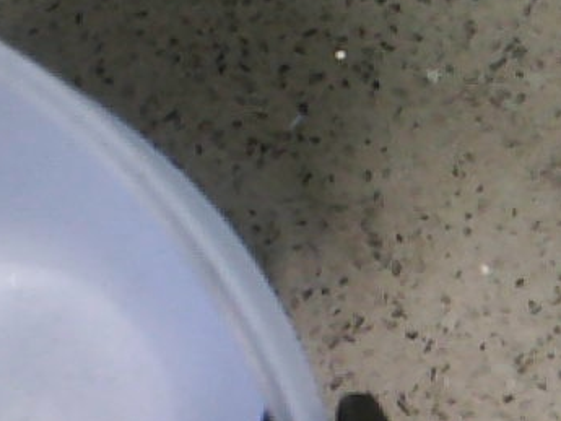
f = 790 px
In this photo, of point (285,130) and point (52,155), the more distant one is point (285,130).
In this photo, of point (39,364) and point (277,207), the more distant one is point (277,207).
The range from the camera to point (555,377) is 164 millimeters.
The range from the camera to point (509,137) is 167 millimeters.
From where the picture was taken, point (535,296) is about 165 millimeters away.
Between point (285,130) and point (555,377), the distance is 78 millimeters.
